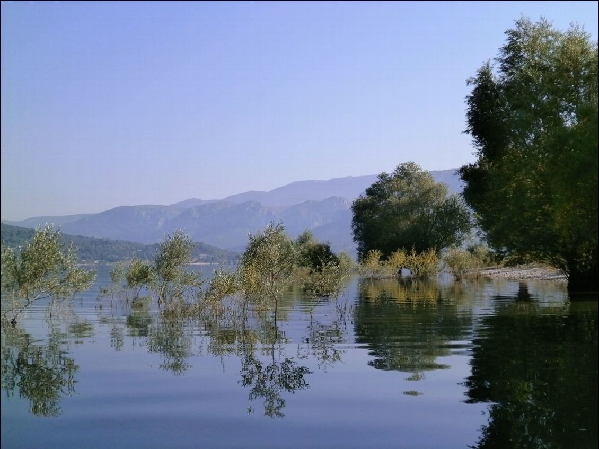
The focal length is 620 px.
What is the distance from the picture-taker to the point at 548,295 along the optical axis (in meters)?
42.0

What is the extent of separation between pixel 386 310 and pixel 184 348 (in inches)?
584

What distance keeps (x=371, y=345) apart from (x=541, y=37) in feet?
99.1

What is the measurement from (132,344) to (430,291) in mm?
30783

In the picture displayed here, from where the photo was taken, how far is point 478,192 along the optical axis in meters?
48.8

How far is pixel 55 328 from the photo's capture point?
3059 cm

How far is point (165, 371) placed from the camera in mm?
19203

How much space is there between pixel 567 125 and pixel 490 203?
379 inches

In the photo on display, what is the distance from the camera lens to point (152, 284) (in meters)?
43.6

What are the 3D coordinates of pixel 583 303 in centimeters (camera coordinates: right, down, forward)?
(1558, 433, 3397)

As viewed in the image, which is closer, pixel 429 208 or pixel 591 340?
pixel 591 340

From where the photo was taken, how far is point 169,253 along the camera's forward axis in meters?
41.8

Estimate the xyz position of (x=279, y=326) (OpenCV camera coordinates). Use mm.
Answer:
(-981, 4919, 29812)

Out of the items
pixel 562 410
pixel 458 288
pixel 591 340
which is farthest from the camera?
pixel 458 288

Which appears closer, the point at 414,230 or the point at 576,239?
the point at 576,239

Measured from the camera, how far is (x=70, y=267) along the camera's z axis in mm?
32844

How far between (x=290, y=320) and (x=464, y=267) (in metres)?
40.6

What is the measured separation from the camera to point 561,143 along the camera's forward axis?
3378cm

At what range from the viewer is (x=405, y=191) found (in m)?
79.2

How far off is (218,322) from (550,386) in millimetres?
19850

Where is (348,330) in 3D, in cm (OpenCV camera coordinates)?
(219, 473, 2766)

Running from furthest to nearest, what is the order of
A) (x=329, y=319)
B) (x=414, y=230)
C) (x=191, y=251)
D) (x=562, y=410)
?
(x=414, y=230) > (x=191, y=251) > (x=329, y=319) > (x=562, y=410)

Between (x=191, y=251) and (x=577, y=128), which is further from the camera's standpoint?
(x=191, y=251)
